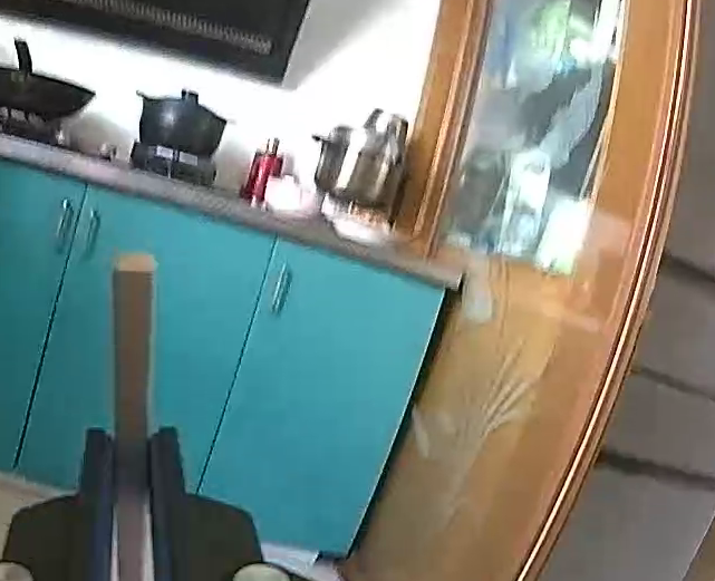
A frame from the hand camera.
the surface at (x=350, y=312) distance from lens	1.52 metres
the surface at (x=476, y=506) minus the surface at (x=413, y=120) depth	-0.80 metres
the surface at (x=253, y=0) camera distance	1.69 metres
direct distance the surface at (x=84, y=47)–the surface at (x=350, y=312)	1.03 metres
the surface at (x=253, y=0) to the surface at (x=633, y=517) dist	1.67 metres
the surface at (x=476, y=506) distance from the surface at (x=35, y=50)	1.59 metres
